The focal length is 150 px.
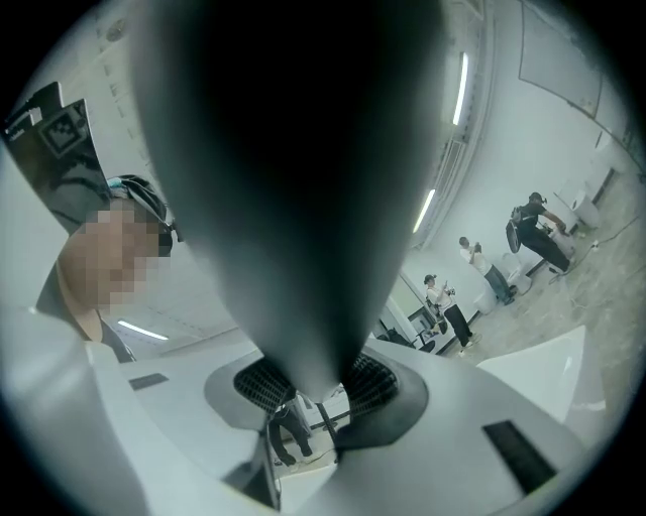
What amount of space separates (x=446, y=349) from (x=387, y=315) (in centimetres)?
149.8

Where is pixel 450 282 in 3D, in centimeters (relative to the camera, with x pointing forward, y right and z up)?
(326.7, 337.9, -61.6)

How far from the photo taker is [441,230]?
10.707 feet

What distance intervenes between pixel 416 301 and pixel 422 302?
0.150m

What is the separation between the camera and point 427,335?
8.778ft

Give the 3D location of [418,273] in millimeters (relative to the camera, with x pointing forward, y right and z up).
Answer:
(3525, 2483, -370)

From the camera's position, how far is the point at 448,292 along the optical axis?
230.9cm

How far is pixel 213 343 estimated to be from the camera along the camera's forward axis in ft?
9.177

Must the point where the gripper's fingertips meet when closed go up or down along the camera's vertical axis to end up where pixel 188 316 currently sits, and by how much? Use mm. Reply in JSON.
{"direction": "down", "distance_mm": 1067}

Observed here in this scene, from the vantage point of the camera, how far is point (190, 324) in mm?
2428

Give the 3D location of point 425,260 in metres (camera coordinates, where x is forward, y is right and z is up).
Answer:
(3.666, 2.811, -0.033)

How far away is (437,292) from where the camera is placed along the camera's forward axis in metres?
2.401

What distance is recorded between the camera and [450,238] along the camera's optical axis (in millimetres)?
3086

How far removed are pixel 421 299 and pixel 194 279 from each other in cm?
449.3

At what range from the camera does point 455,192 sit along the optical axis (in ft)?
7.870

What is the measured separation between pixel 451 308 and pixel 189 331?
5.316 metres

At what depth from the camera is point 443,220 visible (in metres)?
3.091

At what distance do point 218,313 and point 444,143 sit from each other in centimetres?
513.2

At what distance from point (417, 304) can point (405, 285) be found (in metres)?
0.556

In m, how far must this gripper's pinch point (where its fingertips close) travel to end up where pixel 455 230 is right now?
4.263
